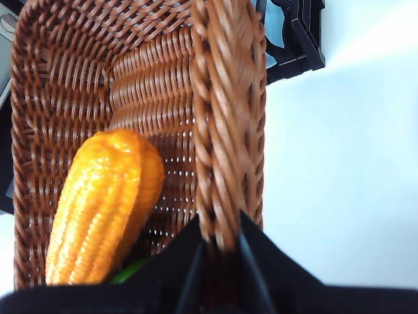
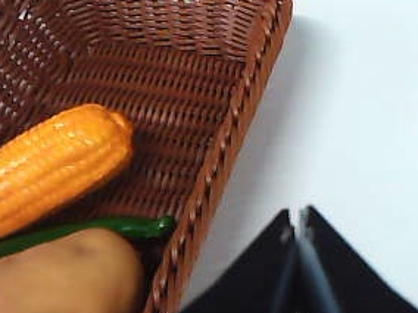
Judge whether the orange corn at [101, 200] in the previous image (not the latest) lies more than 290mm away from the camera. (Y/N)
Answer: N
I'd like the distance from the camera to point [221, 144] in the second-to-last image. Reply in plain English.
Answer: From the lens, point [221, 144] in the second-to-last image is about 107mm away.
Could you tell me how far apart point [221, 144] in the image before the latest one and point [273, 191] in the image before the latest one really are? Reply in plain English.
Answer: In the real scene, point [221, 144] in the image before the latest one and point [273, 191] in the image before the latest one are separated by 279mm, point to point.
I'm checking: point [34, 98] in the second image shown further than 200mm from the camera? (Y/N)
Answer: Y
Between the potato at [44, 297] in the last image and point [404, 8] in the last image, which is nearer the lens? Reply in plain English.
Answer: Of point [404, 8] in the last image and the potato at [44, 297] in the last image, the lower depth value goes to the potato at [44, 297] in the last image.
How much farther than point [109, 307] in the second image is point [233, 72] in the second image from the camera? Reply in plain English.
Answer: Taking point [109, 307] in the second image as the reference, point [233, 72] in the second image is farther away by 128mm.
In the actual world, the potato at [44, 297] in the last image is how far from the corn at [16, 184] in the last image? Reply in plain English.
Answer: Straight-line distance, the potato at [44, 297] in the last image to the corn at [16, 184] in the last image: 78mm.
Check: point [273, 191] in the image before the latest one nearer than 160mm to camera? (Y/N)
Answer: N
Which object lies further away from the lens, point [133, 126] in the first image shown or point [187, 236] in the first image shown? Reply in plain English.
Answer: Of the pair point [133, 126] in the first image shown and point [187, 236] in the first image shown, the one farther out is point [133, 126] in the first image shown.
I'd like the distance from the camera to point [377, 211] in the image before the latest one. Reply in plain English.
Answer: The distance between the camera and point [377, 211] in the image before the latest one comes out to 297mm.
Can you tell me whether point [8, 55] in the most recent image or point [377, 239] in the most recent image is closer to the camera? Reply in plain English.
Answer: Comparing point [8, 55] in the most recent image with point [377, 239] in the most recent image, the nearer to the camera is point [377, 239] in the most recent image.
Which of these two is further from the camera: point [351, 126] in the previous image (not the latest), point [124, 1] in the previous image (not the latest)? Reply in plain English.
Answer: Comparing point [351, 126] in the previous image (not the latest) with point [124, 1] in the previous image (not the latest), the object at greater depth is point [351, 126] in the previous image (not the latest).
